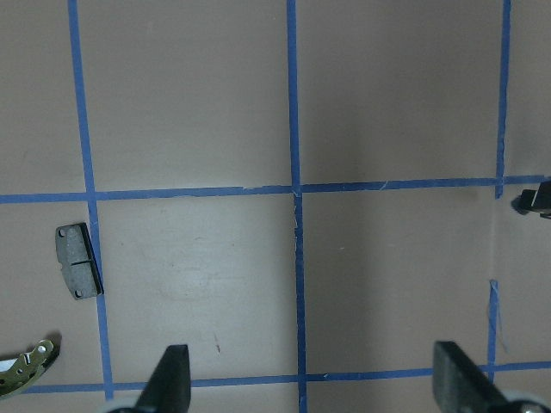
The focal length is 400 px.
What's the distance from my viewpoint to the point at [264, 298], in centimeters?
48.5 cm.
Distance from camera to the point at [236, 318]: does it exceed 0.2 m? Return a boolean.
True
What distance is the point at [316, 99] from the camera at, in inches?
17.9 in.
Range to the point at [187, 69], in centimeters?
44.5 cm.
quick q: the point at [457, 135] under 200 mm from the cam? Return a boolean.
False
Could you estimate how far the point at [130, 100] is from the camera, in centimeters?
44.8 cm.
